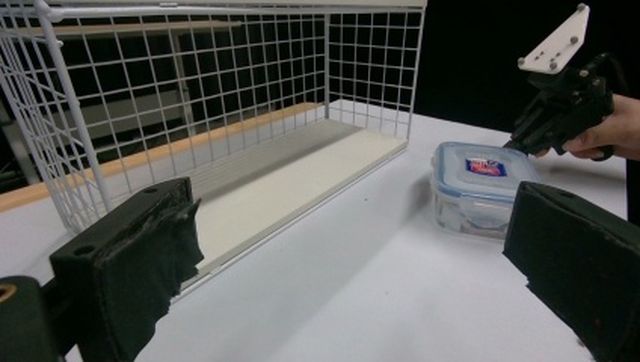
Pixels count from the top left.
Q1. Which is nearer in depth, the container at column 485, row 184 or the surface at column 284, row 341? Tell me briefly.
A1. Going with the surface at column 284, row 341.

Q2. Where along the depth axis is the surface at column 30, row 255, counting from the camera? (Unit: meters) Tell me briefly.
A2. Around 0.278 meters.

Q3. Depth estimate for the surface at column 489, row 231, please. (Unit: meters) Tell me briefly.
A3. Somewhere near 0.287 meters.

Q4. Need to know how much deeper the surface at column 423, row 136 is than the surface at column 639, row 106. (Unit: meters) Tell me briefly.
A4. 0.197 meters behind.

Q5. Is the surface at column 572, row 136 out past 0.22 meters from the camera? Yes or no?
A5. yes

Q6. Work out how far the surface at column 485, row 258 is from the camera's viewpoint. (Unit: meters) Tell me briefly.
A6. Estimated at 0.279 meters.

